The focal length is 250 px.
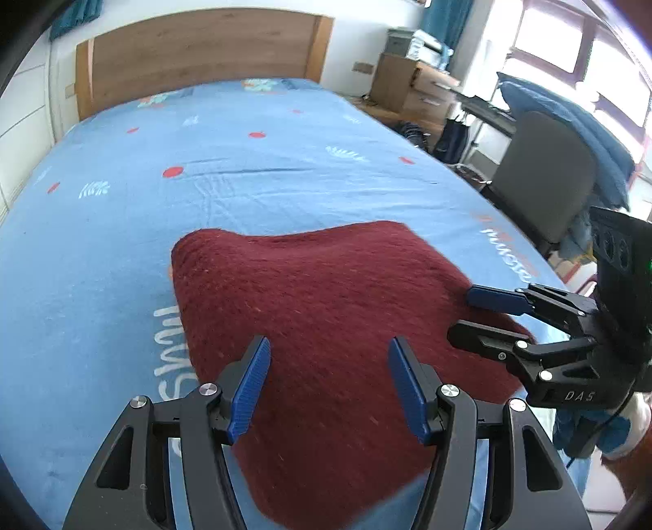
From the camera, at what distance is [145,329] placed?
7.62 inches

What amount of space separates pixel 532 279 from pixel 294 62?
5.365 ft

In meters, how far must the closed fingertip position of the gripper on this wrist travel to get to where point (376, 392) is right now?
0.046

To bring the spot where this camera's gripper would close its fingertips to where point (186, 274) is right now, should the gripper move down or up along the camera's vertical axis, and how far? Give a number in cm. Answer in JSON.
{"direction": "up", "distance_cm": 3.5}

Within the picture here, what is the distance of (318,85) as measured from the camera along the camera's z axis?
115.1cm

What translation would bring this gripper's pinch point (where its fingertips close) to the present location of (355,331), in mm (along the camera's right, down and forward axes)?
(18, 2, 32)

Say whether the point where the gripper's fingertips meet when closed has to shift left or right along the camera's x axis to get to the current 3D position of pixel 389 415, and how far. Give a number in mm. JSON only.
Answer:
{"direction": "right", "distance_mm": 37}

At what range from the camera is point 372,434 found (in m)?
0.120

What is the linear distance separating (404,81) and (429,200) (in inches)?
56.74

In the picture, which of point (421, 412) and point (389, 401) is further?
point (389, 401)

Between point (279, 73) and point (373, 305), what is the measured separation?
1618mm

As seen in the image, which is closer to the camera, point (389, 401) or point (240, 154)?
point (389, 401)

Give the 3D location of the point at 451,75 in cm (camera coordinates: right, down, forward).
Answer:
(98.9, -158.3, 133.9)

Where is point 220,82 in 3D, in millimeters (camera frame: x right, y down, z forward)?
(-588, -1050, 984)

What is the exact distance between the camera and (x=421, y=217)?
0.413 m

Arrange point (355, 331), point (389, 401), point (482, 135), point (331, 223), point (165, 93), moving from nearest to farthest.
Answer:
point (389, 401), point (355, 331), point (331, 223), point (165, 93), point (482, 135)

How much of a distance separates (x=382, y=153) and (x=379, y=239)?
46.5 centimetres

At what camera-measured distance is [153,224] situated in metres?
0.278

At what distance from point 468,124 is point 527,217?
3.930 ft

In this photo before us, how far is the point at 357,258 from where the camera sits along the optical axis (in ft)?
0.698

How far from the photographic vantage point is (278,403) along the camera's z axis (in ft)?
0.412

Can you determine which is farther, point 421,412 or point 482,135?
point 482,135

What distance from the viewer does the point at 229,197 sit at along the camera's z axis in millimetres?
342

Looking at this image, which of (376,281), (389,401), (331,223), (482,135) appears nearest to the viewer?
(389,401)

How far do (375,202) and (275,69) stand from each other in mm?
1381

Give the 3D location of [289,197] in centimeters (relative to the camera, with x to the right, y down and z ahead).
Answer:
(-5.7, -11.7, 36.8)

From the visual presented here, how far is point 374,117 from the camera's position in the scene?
4.552 ft
